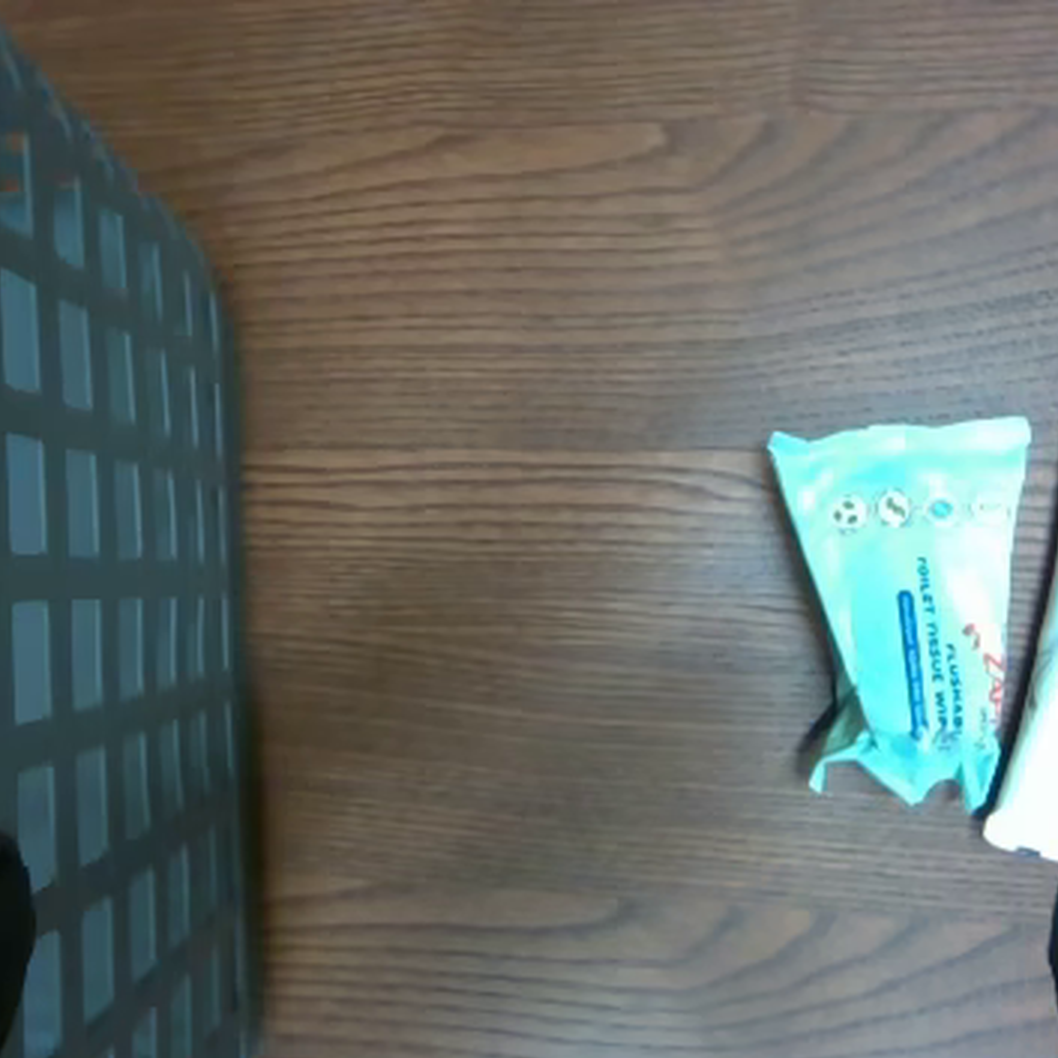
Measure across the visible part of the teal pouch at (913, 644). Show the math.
True size: about 12.0 cm
Edge pixels: (899, 428), (924, 796)
Apparent size = sqrt((924 - 899)^2 + (796 - 428)^2) = 369 px
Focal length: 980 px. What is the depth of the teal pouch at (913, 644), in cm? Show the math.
Depth = focal length * true size / apparent size = 980 * 12.0 / 369 = 31.9 cm
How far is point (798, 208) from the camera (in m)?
0.35
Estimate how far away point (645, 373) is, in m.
0.36
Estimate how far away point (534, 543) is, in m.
0.36
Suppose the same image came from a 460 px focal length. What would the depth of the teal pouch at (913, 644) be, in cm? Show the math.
Depth = focal length * true size / apparent size = 460 * 12.0 / 369 = 15.0 cm
